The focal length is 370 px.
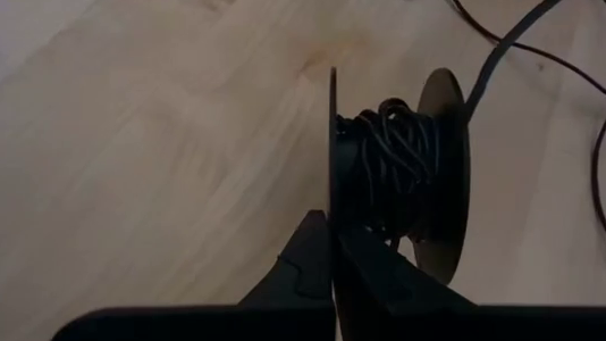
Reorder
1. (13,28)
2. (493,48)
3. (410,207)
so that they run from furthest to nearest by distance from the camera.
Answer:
(493,48) → (13,28) → (410,207)

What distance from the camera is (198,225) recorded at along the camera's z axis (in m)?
0.136

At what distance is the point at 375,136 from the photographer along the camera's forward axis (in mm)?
112

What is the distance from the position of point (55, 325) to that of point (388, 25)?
192 mm

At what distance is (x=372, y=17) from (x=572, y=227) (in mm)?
148

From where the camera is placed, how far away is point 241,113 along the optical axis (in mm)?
154

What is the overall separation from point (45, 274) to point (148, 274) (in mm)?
31

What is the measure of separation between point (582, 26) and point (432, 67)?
131 millimetres

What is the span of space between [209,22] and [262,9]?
2.7 centimetres

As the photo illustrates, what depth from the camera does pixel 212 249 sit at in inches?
5.33

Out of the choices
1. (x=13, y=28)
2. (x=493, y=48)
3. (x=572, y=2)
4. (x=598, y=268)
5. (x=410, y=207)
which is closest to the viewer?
(x=410, y=207)

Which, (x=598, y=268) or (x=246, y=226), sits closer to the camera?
(x=246, y=226)

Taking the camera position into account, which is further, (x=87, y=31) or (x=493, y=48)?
(x=493, y=48)

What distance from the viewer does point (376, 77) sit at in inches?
7.06

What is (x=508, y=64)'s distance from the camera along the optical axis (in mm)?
209

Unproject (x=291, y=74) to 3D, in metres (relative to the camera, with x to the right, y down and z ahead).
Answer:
(-0.006, -0.044, 0.167)

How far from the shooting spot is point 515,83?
0.206 meters

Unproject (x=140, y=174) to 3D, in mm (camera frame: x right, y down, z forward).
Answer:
(-61, 1, 136)

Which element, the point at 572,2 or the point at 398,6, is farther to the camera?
the point at 572,2

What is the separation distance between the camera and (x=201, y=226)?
0.137 meters

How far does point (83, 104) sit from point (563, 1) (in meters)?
0.290

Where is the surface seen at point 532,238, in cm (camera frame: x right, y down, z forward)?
(11.1, 3.3, 17.8)

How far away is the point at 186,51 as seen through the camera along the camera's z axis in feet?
0.511
